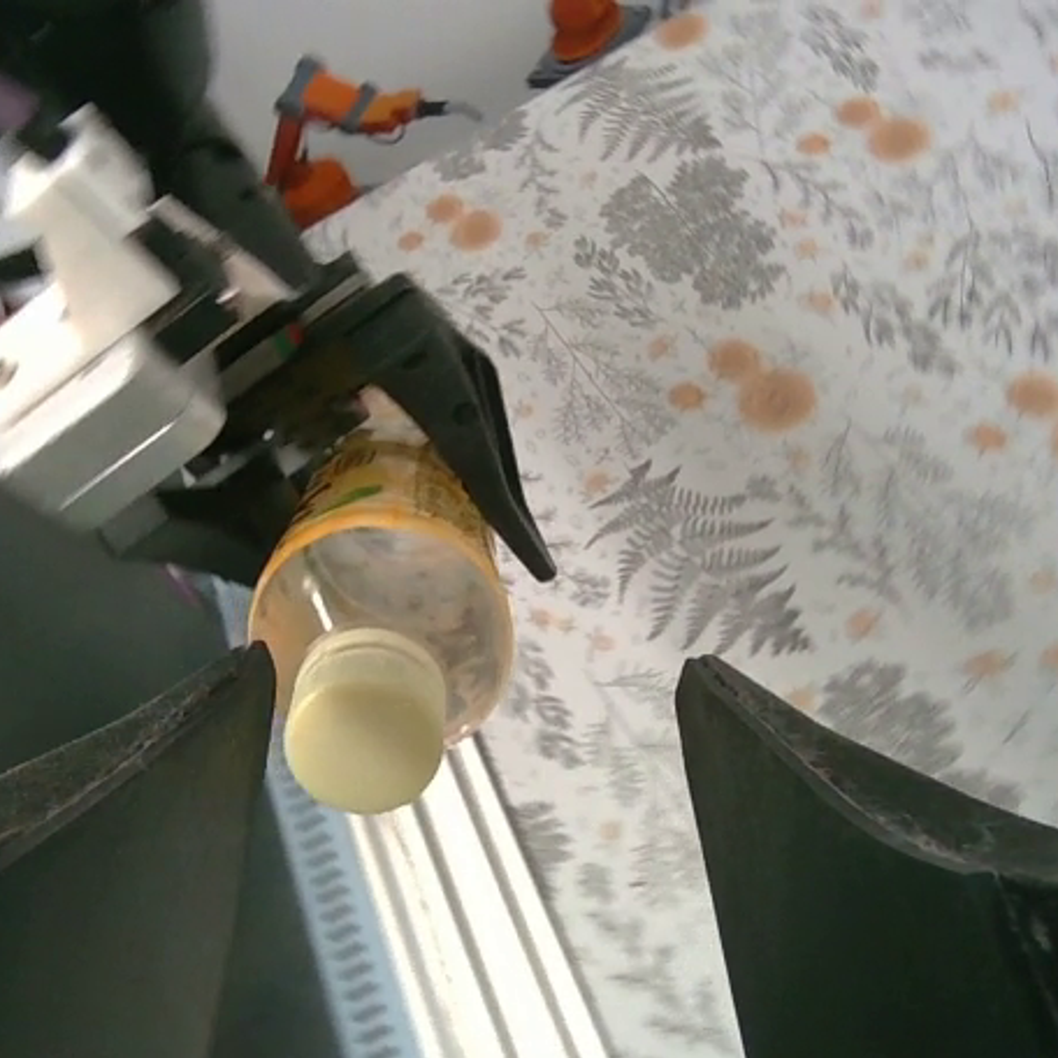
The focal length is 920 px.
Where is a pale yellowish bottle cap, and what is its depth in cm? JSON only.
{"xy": [365, 729], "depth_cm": 16.6}
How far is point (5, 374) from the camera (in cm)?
17.8
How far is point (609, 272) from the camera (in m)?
0.653
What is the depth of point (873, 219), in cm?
60.2
